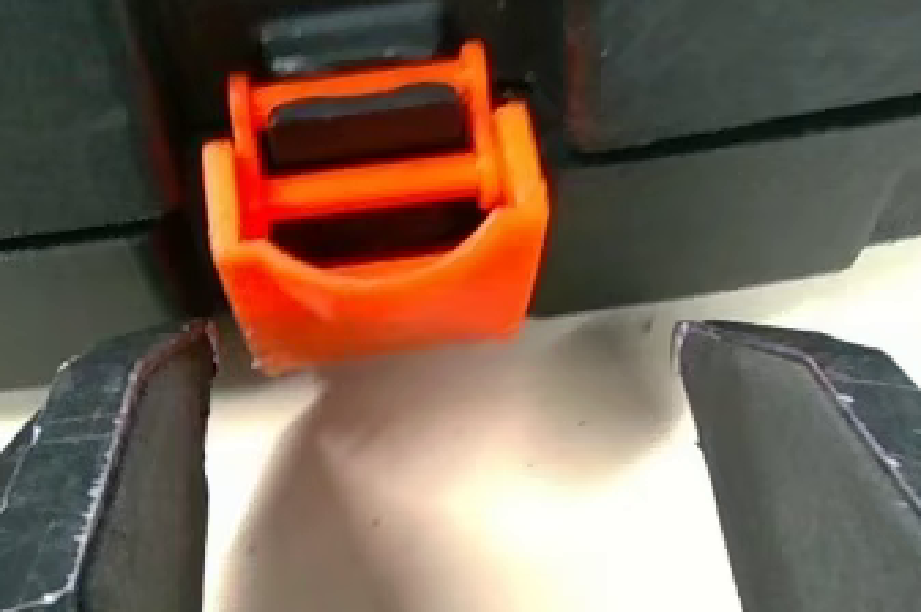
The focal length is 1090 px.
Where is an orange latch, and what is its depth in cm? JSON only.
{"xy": [362, 244], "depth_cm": 9.8}
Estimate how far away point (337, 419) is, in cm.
12.8
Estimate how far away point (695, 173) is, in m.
0.098
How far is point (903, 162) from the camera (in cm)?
10.2
